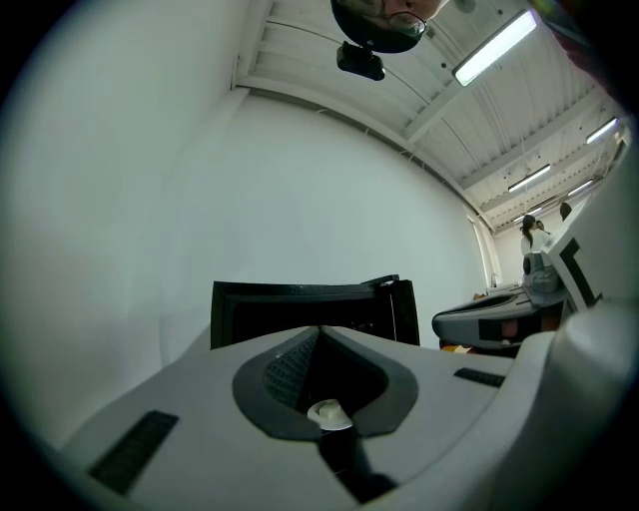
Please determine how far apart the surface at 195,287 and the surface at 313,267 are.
About 20.6 inches.
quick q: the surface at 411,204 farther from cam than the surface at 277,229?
Yes.
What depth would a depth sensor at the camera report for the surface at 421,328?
About 33.5 inches.
